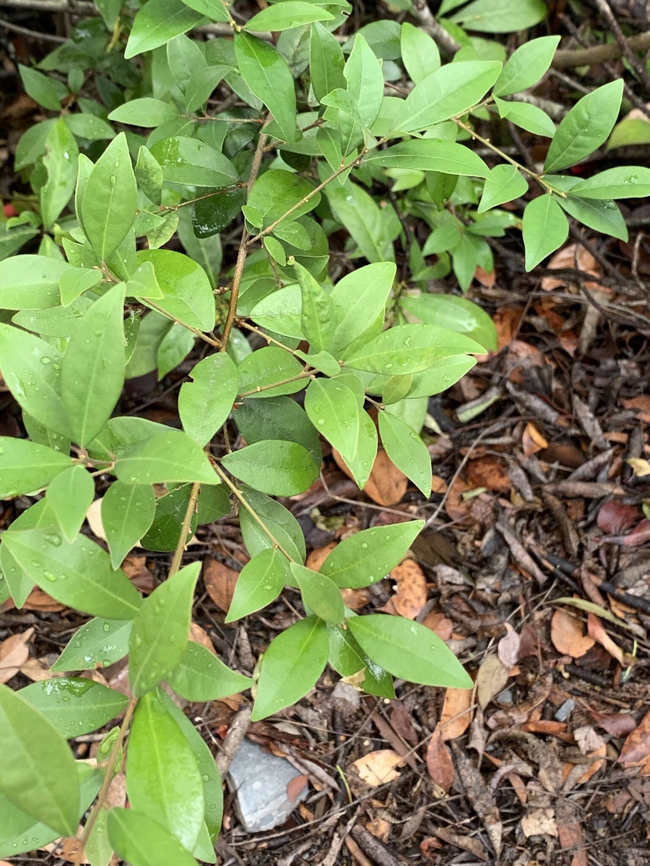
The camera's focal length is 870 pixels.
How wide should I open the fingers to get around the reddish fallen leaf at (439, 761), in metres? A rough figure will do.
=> Somewhere near 0.02 metres.
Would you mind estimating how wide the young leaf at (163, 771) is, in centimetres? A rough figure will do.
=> 3 centimetres, roughly.
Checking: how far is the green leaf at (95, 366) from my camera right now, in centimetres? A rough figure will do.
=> Looks like 34 centimetres.
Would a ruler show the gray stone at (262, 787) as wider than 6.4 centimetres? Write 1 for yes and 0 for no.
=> 0
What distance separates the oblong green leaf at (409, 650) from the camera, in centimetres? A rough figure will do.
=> About 37 centimetres from the camera.
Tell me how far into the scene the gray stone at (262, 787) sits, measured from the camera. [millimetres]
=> Close to 628 millimetres.
